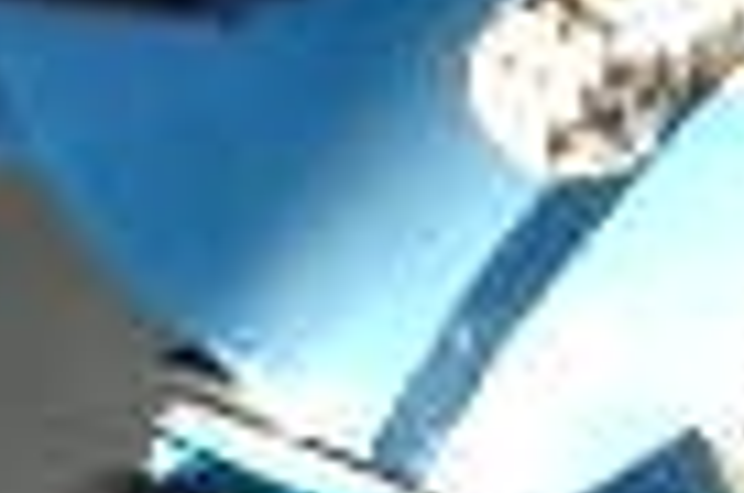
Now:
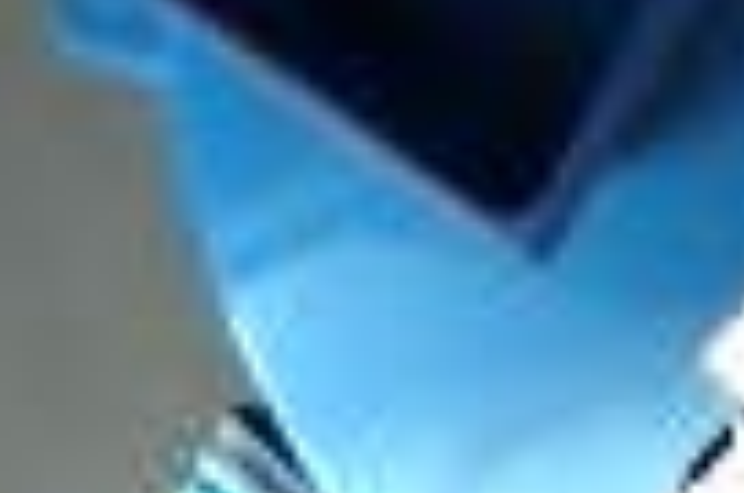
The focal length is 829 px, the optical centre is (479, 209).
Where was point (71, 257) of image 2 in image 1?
[68, 377]
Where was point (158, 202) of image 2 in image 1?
[124, 293]
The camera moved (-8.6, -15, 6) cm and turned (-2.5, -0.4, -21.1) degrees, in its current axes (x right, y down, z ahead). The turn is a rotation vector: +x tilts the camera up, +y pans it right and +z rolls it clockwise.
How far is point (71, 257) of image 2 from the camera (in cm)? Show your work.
In image 1: (68, 377)
Lens distortion: too large to triangulate
Depth by eye ≈ 162.8 cm
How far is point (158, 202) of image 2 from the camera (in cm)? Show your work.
In image 1: (124, 293)
Lens distortion: too large to triangulate
Depth by eye ≈ 150.9 cm
